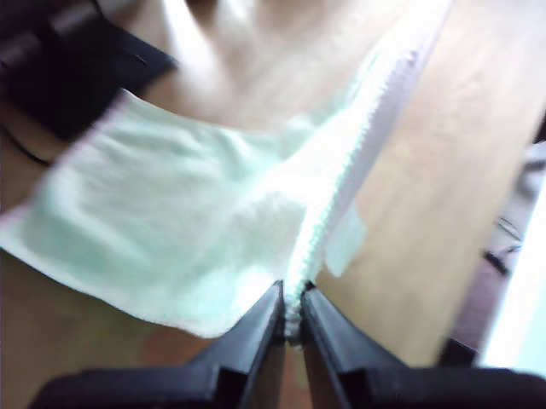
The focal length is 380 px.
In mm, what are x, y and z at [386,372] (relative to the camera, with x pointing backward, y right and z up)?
(-57, 16, -24)

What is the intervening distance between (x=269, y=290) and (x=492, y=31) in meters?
0.577

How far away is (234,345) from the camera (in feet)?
0.291

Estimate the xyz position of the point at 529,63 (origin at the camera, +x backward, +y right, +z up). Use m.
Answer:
(-0.497, 0.322, 0.188)

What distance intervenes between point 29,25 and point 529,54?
0.597 m

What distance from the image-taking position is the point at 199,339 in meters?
0.325

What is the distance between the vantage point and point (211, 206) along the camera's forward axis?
0.393 meters

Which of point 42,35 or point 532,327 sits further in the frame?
point 42,35

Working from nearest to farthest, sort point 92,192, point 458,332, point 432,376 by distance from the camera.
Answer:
point 432,376, point 458,332, point 92,192

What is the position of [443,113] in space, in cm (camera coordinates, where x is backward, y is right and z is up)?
(-45.5, 19.3, 11.2)

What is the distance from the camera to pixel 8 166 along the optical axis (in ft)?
1.391

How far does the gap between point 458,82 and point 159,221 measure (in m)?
0.395

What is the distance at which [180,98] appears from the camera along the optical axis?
0.476 m

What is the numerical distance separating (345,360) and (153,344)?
28.2 centimetres

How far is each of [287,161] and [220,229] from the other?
0.356ft

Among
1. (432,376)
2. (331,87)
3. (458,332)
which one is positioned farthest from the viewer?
(331,87)

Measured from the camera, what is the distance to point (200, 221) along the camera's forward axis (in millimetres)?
384

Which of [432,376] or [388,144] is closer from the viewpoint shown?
[432,376]

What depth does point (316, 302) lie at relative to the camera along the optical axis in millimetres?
111

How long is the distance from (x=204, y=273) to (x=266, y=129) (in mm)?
185

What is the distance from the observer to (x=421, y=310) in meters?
0.335

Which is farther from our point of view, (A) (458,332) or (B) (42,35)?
(B) (42,35)

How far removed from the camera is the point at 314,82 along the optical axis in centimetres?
48.8
